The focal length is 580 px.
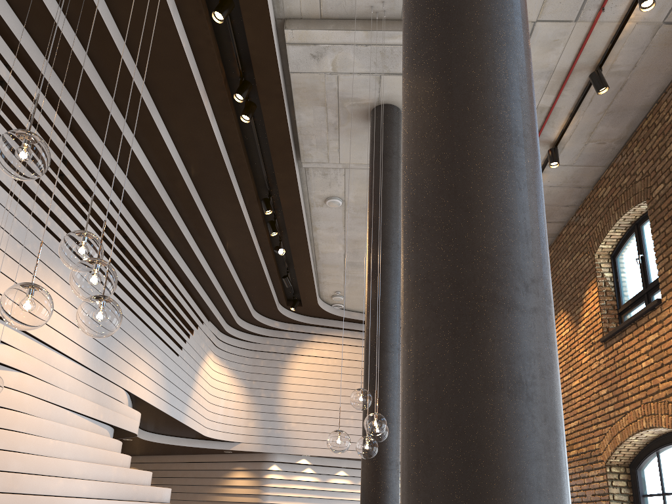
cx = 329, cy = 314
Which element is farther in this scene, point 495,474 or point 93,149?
point 93,149

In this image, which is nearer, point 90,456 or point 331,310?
point 90,456

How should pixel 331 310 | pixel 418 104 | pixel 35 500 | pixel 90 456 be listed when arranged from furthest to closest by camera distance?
pixel 331 310, pixel 90 456, pixel 35 500, pixel 418 104

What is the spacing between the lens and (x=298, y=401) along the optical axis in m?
13.6

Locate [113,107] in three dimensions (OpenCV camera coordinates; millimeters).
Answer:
(-2369, -2266, 6344)

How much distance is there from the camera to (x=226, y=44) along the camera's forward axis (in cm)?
619

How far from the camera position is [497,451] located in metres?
1.18

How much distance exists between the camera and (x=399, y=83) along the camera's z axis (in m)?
6.51

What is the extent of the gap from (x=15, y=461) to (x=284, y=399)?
27.9 feet

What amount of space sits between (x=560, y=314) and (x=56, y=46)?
815 centimetres

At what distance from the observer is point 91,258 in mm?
2143

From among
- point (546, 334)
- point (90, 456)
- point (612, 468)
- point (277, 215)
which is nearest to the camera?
point (546, 334)

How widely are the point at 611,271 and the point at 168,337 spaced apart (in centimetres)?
694

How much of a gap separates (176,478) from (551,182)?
1126 cm

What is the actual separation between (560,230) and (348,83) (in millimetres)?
5093

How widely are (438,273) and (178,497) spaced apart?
47.9ft

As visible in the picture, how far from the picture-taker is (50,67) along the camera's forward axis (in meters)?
5.63

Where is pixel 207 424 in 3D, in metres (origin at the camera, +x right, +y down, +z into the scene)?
(-2.59, 2.35, 12.34)

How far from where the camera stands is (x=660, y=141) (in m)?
6.72

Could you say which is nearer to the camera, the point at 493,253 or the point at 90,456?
the point at 493,253

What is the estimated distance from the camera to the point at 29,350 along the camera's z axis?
554cm

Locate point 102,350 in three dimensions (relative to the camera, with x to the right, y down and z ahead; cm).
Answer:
(-278, 44, 708)

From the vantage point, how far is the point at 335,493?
14.0m
